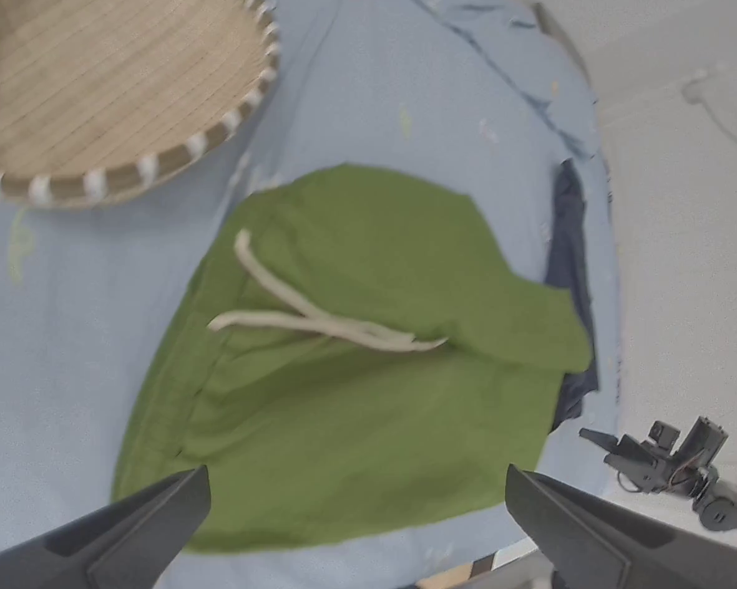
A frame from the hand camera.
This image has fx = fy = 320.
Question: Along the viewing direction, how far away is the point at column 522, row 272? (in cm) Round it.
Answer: I'd say 50 cm.

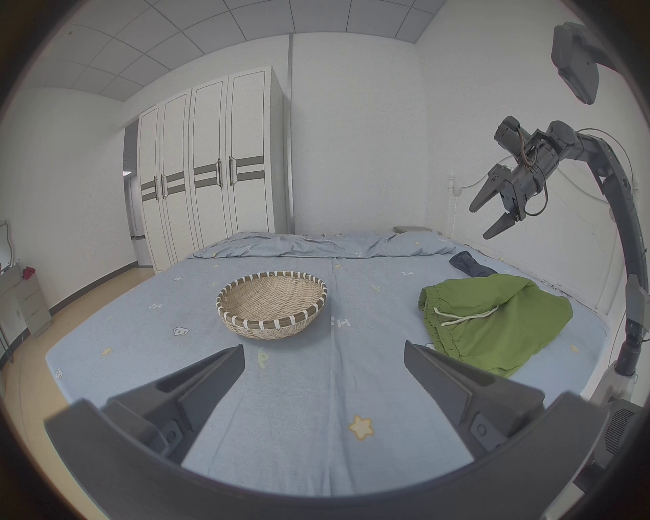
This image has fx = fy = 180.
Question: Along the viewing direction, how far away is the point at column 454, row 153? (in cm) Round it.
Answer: I'd say 118 cm.

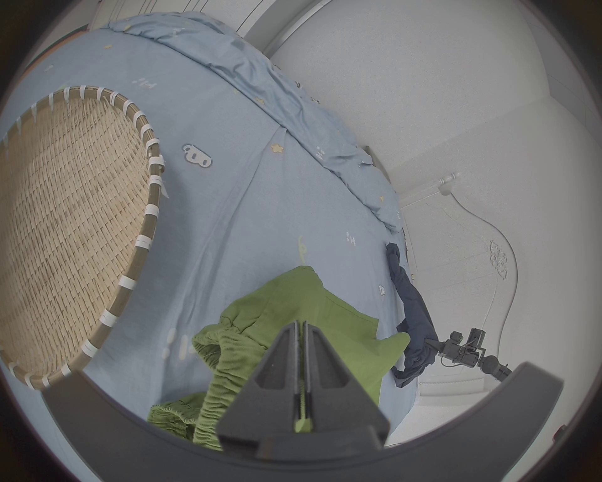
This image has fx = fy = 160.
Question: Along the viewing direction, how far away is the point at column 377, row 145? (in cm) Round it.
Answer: I'd say 131 cm.

